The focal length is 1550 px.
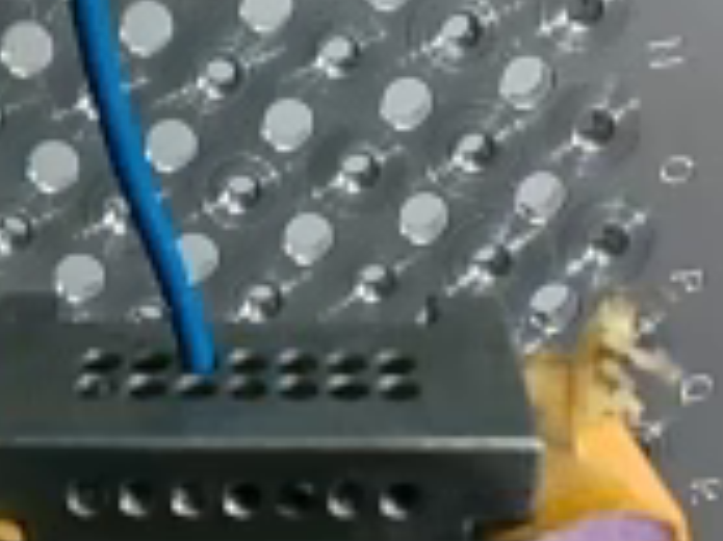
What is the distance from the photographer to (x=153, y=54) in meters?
0.256

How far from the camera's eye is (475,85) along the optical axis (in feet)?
0.858

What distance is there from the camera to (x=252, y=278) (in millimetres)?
269

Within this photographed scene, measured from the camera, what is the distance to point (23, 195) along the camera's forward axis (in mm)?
261

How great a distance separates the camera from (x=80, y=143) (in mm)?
259

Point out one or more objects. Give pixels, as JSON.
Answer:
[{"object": "black connector", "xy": [236, 403]}]

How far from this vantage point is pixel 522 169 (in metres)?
0.267

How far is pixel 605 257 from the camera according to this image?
273mm

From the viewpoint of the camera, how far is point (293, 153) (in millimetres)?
262
